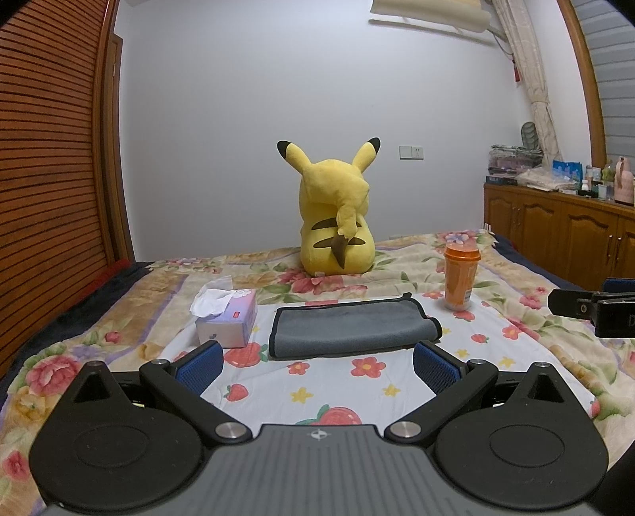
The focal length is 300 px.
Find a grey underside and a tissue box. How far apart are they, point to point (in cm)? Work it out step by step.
Grey underside: at (342, 328), depth ≈ 53.3 cm
Tissue box: at (230, 328), depth ≈ 49.0 cm
Difference across the image ≈ 19.6 cm
Depth difference = 53.3 - 49.0 = 4.3 cm
Straight-line distance = sqrt(difference across the image^2 + depth difference^2) = sqrt(19.6^2 + 4.3^2) = 20.1 cm
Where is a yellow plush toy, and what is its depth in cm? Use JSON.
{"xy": [338, 244], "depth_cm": 82.7}
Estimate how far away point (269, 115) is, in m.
1.616
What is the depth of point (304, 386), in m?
0.398
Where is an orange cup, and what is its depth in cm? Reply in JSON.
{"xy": [461, 260], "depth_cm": 54.5}
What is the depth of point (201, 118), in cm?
157.0
